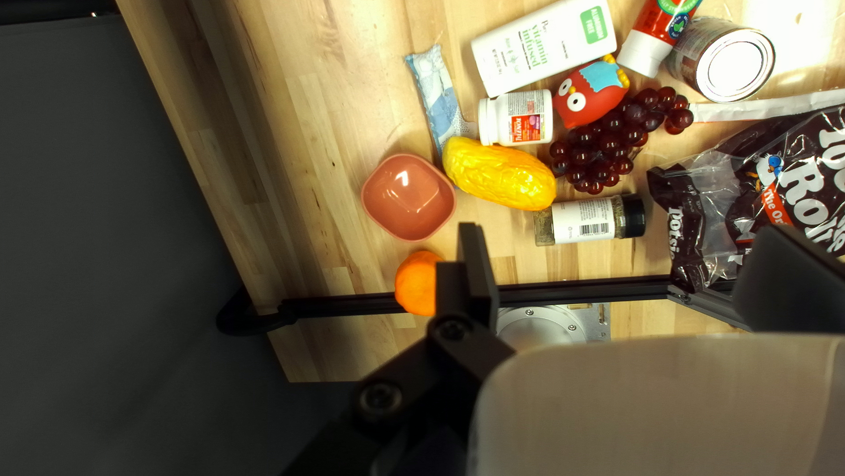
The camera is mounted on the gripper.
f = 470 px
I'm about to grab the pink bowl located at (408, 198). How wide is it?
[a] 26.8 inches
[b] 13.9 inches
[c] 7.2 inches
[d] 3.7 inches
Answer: d
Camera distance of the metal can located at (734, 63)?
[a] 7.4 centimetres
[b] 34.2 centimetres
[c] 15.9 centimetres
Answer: b
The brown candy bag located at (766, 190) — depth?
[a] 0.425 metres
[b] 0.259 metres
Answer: a
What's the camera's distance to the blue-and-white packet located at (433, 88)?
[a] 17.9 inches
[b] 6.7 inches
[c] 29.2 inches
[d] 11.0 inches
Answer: a
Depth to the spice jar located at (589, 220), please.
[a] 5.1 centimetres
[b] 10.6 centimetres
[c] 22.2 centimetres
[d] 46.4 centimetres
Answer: d
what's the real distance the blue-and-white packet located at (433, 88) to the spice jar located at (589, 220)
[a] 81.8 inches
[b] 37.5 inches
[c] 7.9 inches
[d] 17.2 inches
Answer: c
